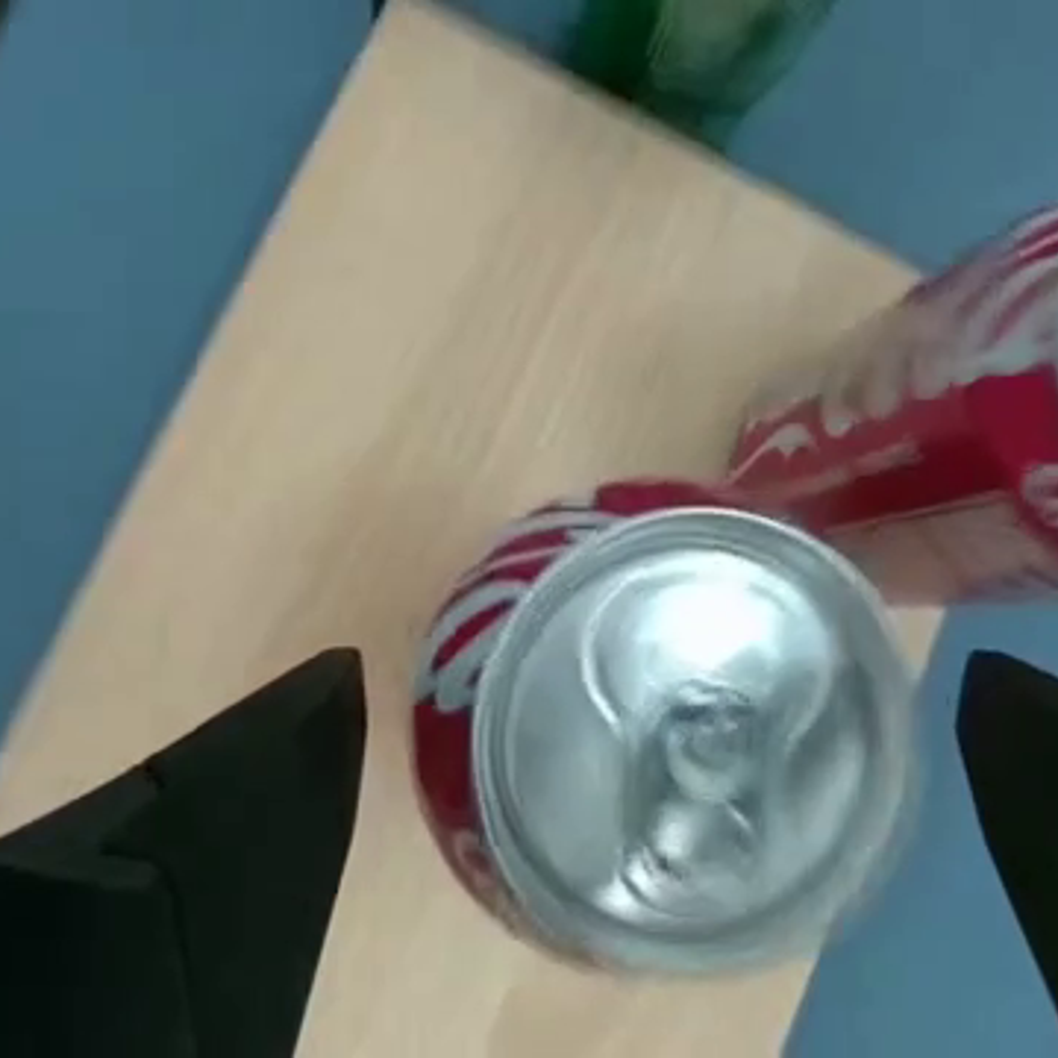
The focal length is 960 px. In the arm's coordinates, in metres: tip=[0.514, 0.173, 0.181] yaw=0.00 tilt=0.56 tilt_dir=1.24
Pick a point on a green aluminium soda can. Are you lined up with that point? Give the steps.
Green aluminium soda can: at (686, 57)
Spot straight below the gripper: (676, 696)
Gap right in the picture ≈ 0.035 m
Gap up in the picture ≈ 0.158 m
Picture right, in the arm's axes = (cos(yaw), sin(yaw)) = (cos(0.00), sin(0.00)) = (1.000, 0.000)
Picture up, in the arm's axes = (-sin(yaw), cos(yaw)) = (0.000, 1.000)
Move = gap right · picture right + gap up · picture up = 0.035 · (1.000, 0.000) + 0.158 · (0.000, 1.000) = (0.035, 0.158) m
New position = tip + move = (0.514, 0.173) + (0.035, 0.158) = (0.549, 0.331) m
Distance to move = √(0.035² + 0.158²) = 0.162 m
Lined up (within 0.02 m)? 0.162 ≥ 0.02, so no
